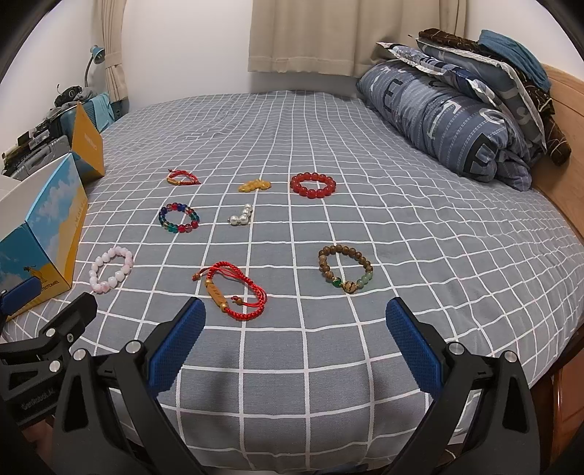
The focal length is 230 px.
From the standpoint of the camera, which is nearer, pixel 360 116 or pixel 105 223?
pixel 105 223

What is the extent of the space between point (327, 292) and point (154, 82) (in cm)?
146.7

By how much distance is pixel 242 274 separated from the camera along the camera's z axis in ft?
0.675

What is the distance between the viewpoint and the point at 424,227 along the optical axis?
29.2cm

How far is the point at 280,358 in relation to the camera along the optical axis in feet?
0.500

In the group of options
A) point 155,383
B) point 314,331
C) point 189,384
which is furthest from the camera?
point 314,331

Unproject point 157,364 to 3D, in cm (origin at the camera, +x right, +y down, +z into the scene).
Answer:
(-4.8, 4.3, 5.7)

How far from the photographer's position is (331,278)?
21.6 centimetres

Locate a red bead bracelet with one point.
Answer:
(313, 185)

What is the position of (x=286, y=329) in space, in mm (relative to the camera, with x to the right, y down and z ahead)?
(-9, 75, 173)

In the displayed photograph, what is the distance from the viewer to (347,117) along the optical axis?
32.64 inches

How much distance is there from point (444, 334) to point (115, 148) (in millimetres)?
1028

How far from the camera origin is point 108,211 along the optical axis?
0.284 meters

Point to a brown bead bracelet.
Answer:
(345,269)

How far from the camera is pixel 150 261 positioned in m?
0.220

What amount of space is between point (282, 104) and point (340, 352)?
1.019m

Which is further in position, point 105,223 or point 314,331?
point 105,223

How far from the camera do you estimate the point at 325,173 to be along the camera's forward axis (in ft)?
1.316

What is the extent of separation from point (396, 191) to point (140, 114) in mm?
1303

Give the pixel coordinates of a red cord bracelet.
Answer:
(232, 291)
